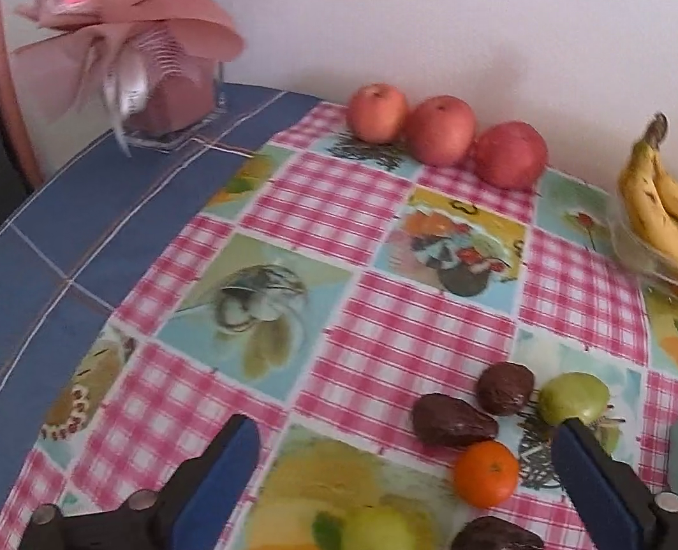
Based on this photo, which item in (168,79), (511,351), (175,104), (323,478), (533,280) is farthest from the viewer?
(175,104)

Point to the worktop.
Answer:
(332, 217)

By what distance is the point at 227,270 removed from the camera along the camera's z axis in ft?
0.94

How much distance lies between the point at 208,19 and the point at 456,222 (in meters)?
0.27

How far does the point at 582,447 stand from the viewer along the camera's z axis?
0.08 m

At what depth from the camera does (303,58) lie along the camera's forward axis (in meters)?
0.45

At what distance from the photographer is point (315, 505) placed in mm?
183

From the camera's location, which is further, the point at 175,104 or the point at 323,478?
the point at 175,104

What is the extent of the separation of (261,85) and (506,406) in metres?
0.50

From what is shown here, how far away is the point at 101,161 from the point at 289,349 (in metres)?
0.36

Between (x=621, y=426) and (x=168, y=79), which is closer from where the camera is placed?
(x=621, y=426)

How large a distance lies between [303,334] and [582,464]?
0.20 meters

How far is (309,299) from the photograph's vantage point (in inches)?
10.56

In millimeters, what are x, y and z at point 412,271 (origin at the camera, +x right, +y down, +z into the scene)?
(53, -2, 281)

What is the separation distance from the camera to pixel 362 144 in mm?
396

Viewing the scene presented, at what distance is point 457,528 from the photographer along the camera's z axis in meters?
0.17

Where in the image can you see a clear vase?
(173, 115)

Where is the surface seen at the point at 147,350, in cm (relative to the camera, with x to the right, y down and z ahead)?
(-13.3, 4.8, 24.3)

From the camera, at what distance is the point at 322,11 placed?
0.39 m
